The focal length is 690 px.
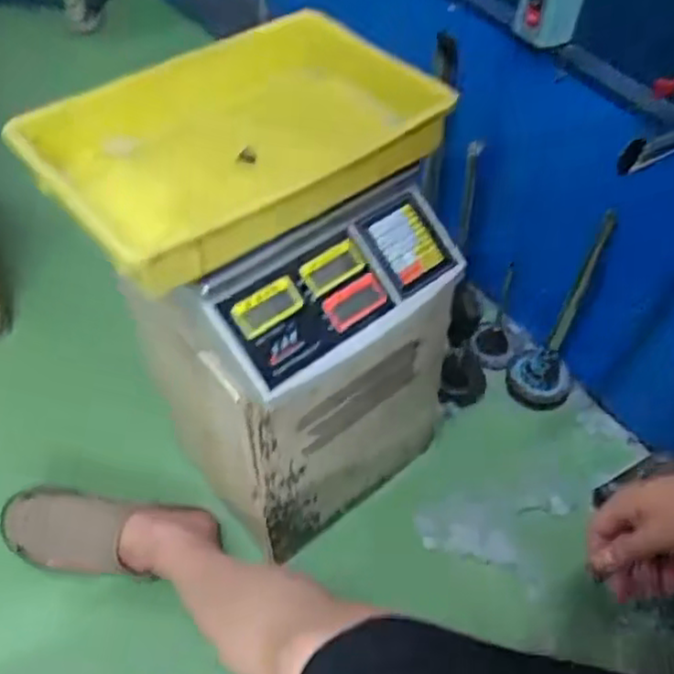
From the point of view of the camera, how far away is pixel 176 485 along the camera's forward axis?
0.98 m

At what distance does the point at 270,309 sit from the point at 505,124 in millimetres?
560

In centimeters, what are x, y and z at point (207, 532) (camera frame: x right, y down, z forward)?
(-16.9, 25.6, 90.5)

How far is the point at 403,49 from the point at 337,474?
0.97 metres

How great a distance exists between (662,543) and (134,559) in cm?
61.1

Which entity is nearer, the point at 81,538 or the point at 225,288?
the point at 225,288

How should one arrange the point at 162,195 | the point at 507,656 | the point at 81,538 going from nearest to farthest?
the point at 507,656 < the point at 162,195 < the point at 81,538

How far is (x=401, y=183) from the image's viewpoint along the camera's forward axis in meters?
0.69

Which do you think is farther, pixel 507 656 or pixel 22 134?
pixel 22 134

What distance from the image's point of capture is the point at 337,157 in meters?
0.72

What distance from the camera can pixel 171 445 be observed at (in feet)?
3.21

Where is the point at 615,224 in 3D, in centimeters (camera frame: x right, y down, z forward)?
(36.4, -14.6, 87.9)

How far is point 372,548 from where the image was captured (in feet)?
3.25

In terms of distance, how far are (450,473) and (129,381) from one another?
0.50 meters

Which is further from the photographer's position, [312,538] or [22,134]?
[312,538]

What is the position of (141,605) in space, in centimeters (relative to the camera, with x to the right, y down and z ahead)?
(-25.6, 35.3, 91.1)

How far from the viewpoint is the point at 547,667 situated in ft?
1.64

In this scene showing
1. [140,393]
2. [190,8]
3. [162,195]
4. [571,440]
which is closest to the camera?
[162,195]

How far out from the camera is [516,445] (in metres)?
1.09

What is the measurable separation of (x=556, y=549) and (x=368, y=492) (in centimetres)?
27.1

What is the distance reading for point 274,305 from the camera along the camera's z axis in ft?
2.07

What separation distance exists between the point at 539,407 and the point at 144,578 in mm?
652

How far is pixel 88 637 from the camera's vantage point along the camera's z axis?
3.006ft
